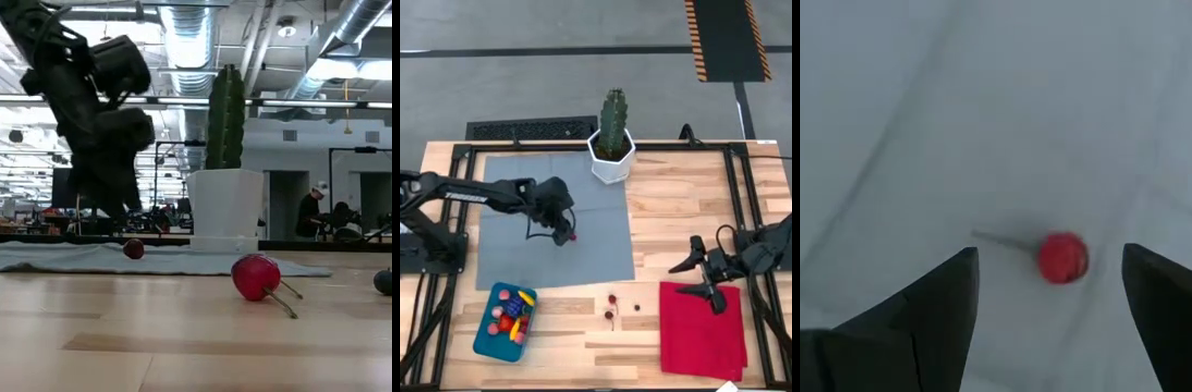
Which way is the red cherry at 1061,258 from the fingertips, left or right, and how far in cm? A rough figure will do.
right 1 centimetre
depth from camera for the red cherry at 1061,258
A) 7 centimetres
B) 10 centimetres
C) 16 centimetres
C
